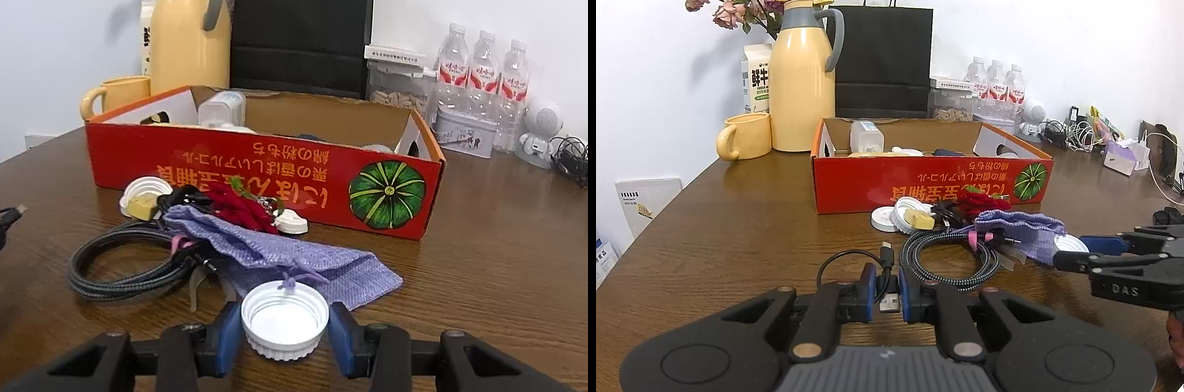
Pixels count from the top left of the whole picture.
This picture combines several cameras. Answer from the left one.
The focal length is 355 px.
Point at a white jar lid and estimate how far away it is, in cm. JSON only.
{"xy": [285, 319], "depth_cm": 14.4}
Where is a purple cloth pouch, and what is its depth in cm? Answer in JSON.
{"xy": [299, 255], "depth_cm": 18.8}
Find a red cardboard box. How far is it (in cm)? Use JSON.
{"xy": [266, 174], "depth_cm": 27.9}
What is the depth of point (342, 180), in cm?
26.6
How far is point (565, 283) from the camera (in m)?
0.233
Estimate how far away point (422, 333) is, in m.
0.190
